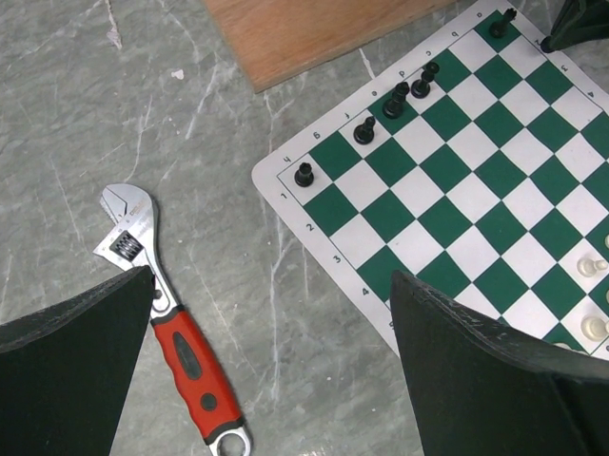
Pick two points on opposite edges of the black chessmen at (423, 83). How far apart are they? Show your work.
Physical size: about 3.7 cm
Opposite edges: (415, 97), (437, 63)
Size in the image = sqrt((437 - 415)^2 + (97 - 63)^2) = 40 px
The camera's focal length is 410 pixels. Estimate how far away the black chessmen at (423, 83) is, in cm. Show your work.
Depth = focal length * physical size / size in the image = 410 * 3.7 / 40 = 37.9 cm
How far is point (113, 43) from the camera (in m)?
0.406
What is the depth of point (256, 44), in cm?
39.7
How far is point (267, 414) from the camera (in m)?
0.336
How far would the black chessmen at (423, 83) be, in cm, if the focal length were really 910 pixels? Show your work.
Depth = focal length * physical size / size in the image = 910 * 3.7 / 40 = 84.2 cm
